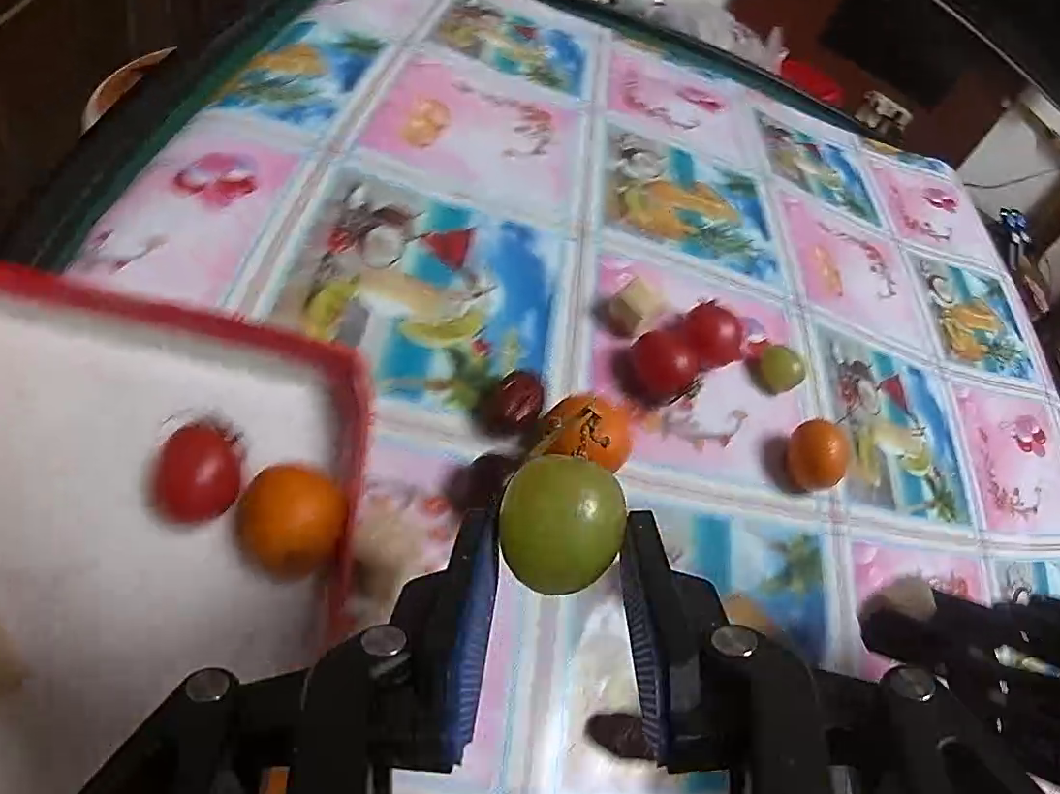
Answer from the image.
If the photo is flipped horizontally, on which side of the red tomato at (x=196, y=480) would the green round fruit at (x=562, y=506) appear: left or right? left
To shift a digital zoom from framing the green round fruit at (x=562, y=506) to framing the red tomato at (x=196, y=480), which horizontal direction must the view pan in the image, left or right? left
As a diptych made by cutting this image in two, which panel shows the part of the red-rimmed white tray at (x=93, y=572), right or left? left
